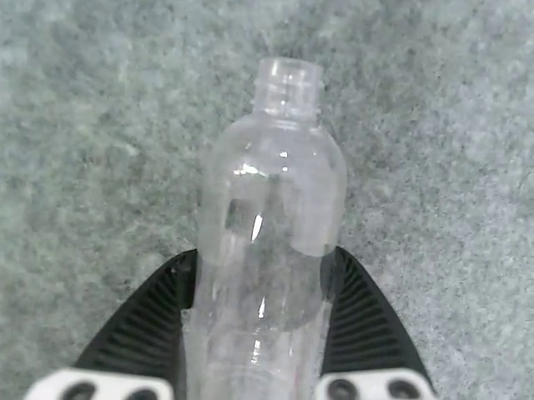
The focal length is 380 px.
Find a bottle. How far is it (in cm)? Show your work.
Location: (275, 185)
Endpoints: (199, 224), (337, 239)
Apparent size = √((337 − 199)² + (239 − 224)²) = 139 px
Real size ≈ 4.8 cm
Depth = focal length × real size ÷ apparent size = 380 × 4.8 ÷ 139 = 13.1 cm
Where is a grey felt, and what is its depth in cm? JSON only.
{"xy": [119, 89], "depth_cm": 11.5}
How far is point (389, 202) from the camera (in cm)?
14.4
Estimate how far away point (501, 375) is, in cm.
17.7
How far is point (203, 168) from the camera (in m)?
0.123
